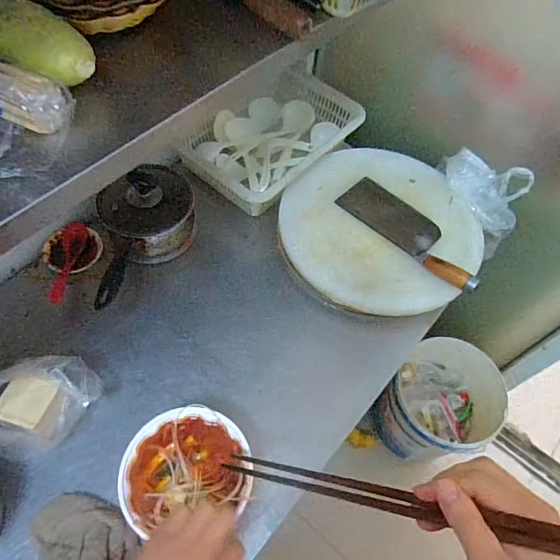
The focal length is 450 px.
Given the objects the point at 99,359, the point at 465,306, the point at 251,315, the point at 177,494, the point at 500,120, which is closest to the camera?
the point at 177,494

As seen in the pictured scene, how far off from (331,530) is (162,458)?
0.929m

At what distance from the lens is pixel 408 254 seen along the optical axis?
0.799 m

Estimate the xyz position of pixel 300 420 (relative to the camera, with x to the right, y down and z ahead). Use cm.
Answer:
(3.2, 21.9, 70.6)

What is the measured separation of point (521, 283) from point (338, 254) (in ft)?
1.753

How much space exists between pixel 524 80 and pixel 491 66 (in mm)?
65

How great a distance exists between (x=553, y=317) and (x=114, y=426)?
0.984 m

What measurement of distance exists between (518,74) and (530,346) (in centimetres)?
68.1

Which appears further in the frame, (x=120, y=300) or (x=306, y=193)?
(x=306, y=193)

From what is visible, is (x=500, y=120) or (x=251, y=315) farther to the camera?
(x=500, y=120)

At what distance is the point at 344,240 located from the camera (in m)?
0.801

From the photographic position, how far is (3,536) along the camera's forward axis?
59.0cm

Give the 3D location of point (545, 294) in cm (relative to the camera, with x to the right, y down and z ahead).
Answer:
(60.9, 3.4, 104.2)

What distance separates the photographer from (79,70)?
407 millimetres

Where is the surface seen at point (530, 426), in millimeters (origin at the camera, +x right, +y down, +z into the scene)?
(840, 491, 1520)

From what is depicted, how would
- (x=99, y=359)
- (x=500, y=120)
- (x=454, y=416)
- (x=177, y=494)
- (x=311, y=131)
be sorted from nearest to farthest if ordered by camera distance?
(x=177, y=494) < (x=99, y=359) < (x=500, y=120) < (x=311, y=131) < (x=454, y=416)

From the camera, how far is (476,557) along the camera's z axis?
30.2 cm

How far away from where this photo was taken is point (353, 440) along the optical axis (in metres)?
1.463

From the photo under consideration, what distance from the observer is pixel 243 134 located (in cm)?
95.5

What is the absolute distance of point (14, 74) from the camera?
38.8 cm

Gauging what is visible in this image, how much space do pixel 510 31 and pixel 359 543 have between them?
1.297 m

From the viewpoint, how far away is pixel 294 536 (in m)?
1.292

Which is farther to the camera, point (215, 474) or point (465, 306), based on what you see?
point (465, 306)
